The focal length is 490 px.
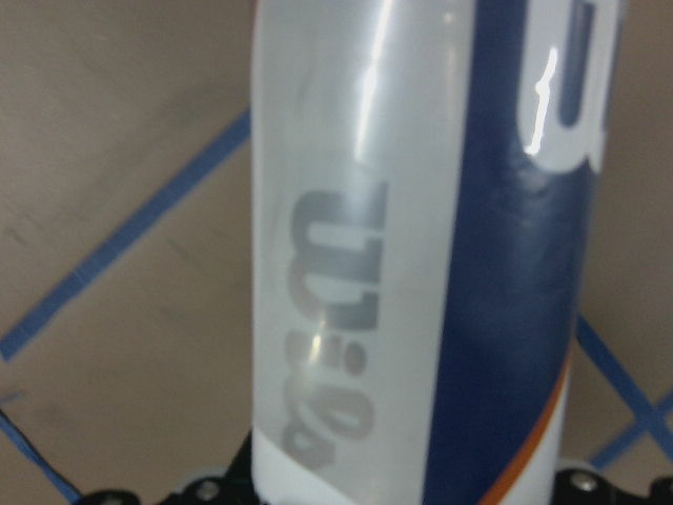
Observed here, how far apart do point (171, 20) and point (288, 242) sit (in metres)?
0.176

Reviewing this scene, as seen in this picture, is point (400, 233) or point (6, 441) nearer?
point (400, 233)

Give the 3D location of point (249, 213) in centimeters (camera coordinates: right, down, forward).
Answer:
(-4.1, -1.9, 22.7)

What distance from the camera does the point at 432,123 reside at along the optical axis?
2.90 inches

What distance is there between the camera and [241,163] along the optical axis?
0.734 ft

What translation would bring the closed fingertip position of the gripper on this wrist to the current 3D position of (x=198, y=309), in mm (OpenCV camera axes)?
(-78, -31, 71)

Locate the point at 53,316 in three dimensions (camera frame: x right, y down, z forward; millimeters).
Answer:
(-134, 29, 229)

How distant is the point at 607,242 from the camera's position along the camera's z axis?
23.7 cm

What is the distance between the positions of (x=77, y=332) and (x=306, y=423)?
0.185m

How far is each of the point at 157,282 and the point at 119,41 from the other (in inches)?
4.27

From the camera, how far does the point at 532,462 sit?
9.0 cm

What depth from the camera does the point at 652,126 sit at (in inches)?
9.09

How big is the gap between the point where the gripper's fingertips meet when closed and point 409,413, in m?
0.085

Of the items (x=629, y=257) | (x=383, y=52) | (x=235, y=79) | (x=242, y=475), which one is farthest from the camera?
(x=629, y=257)

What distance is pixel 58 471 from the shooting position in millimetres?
239

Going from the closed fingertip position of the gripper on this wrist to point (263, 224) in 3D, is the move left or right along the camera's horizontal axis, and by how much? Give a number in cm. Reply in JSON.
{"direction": "left", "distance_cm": 2.6}

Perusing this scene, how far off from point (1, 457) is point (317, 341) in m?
0.237

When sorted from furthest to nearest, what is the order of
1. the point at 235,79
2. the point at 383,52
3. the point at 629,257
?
the point at 629,257 > the point at 235,79 > the point at 383,52

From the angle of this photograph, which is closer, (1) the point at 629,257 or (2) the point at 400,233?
(2) the point at 400,233

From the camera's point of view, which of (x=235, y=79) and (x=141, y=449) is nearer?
(x=235, y=79)

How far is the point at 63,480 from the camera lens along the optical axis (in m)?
0.240

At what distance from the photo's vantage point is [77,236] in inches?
8.83

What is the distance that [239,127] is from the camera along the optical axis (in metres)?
0.221

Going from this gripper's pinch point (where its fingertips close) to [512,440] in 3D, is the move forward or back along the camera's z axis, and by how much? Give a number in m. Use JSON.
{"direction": "back", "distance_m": 0.075}

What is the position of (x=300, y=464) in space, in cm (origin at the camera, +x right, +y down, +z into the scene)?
(-0.7, 3.9, 9.2)

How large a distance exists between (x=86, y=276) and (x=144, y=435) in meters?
0.082

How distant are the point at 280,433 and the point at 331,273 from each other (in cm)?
3.5
